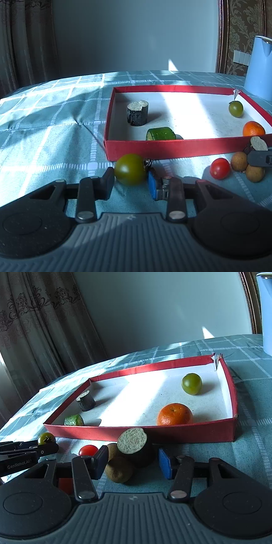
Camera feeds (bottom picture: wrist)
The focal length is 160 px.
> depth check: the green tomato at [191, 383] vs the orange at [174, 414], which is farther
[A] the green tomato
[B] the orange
A
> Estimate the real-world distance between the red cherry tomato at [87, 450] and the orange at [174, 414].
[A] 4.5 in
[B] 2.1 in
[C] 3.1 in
A
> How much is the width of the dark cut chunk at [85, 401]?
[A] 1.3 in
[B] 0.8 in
A
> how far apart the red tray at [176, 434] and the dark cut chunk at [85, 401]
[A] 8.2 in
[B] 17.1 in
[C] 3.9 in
A
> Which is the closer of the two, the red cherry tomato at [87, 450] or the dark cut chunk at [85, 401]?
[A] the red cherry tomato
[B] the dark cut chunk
A
